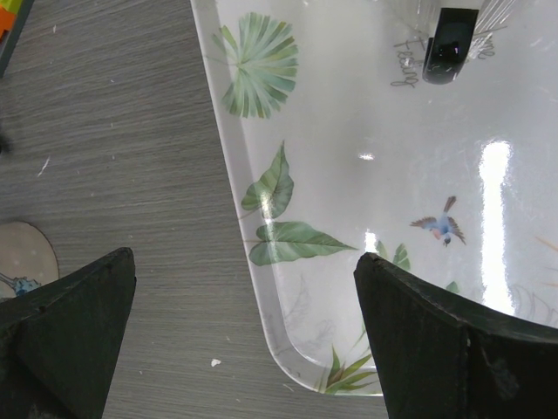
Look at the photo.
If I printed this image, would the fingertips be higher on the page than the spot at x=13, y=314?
yes
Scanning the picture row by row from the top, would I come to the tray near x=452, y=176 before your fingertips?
yes
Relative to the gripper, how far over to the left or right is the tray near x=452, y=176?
5.0 inches to the right
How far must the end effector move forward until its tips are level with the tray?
3.3 inches
